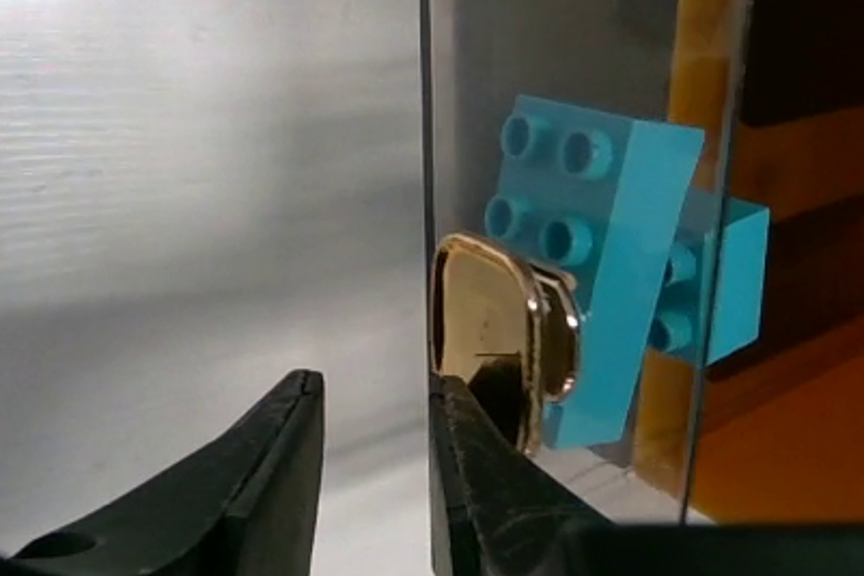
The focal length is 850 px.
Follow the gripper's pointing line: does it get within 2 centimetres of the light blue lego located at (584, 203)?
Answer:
No.
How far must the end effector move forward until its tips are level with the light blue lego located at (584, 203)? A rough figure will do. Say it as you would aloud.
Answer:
Three centimetres.
